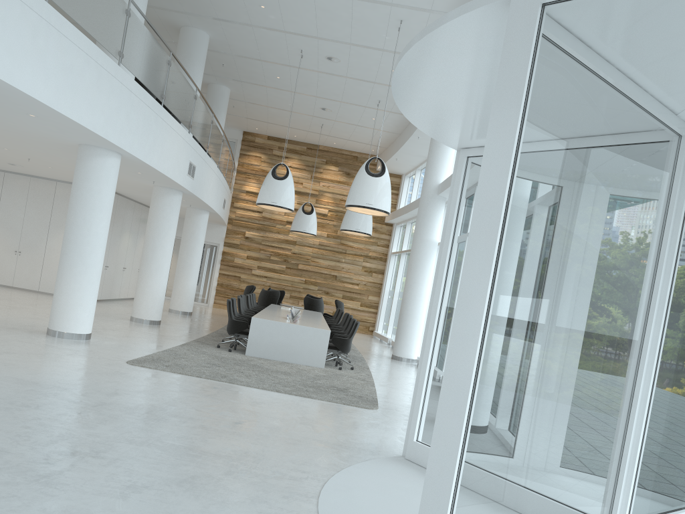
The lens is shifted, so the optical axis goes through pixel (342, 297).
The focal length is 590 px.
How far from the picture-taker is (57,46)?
7.08 m

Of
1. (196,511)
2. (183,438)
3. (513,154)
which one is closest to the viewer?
(513,154)

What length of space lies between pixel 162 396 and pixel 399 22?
8.36 m

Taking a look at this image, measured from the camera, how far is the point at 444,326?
578 cm

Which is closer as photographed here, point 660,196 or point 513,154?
point 660,196

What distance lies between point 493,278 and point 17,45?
6113 mm

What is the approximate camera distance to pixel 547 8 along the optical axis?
9.14ft

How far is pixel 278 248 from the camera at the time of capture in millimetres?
22325

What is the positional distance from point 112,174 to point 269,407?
502cm

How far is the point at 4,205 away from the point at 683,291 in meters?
17.3

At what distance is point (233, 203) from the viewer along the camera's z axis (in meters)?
22.2

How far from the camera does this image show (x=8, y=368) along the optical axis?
22.2 feet

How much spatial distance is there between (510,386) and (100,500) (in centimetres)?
262

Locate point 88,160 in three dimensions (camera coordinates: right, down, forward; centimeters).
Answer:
(-402, -217, 940)

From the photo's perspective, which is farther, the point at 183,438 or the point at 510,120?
the point at 183,438

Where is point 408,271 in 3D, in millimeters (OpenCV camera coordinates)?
(1690, -685, 15211)

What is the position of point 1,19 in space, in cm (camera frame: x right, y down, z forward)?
(-350, -286, 610)

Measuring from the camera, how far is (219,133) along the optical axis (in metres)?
15.6

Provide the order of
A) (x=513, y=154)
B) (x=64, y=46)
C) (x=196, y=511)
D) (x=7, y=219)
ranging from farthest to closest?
(x=7, y=219) > (x=64, y=46) > (x=196, y=511) > (x=513, y=154)

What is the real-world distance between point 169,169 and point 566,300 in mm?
10226

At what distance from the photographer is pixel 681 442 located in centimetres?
234

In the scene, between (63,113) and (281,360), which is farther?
(281,360)

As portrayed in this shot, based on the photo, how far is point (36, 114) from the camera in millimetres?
7718
